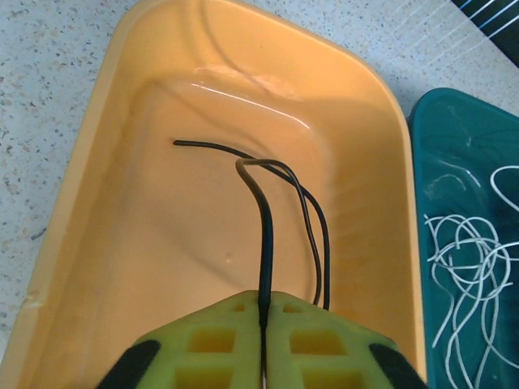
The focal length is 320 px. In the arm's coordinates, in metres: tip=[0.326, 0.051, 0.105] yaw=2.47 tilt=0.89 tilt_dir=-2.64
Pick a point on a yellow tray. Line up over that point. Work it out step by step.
Yellow tray: pixel (152, 238)
Going straight down, the gripper lands at: (193, 305)
Offset right in the image ≈ -0.025 m
Offset up in the image ≈ 0.035 m
Image right, in the arm's axes = (cos(yaw), sin(yaw)) = (cos(2.47), sin(2.47)) = (-0.783, 0.622)
Image up, in the arm's axes = (-sin(yaw), cos(yaw)) = (-0.622, -0.783)
Move = offset right × image right + offset up × image up = -0.025 × (-0.783, 0.622) + 0.035 × (-0.622, -0.783) = (-0.002, -0.043) m
Target = tip + move = (0.326, 0.051) + (-0.002, -0.043) = (0.324, 0.008) m
Length of the move = √((-0.002)² + (-0.043)²) = 0.043 m
Lined up already (within 0.02 m)? 0.043 ≥ 0.02, so no
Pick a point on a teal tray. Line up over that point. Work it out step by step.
Teal tray: pixel (464, 137)
Going straight down, the gripper lands at: (193, 305)
Offset right in the image ≈ 0.205 m
Offset up in the image ≈ 0.131 m
Image right, in the arm's axes = (cos(yaw), sin(yaw)) = (cos(2.47), sin(2.47)) = (-0.783, 0.622)
Image up, in the arm's axes = (-sin(yaw), cos(yaw)) = (-0.622, -0.783)
Move = offset right × image right + offset up × image up = 0.205 × (-0.783, 0.622) + 0.131 × (-0.622, -0.783) = (-0.242, 0.025) m
Target = tip + move = (0.326, 0.051) + (-0.242, 0.025) = (0.084, 0.076) m
Length of the move = √((-0.242)² + 0.025²) = 0.243 m
Lined up already (within 0.02 m)? 0.243 ≥ 0.02, so no
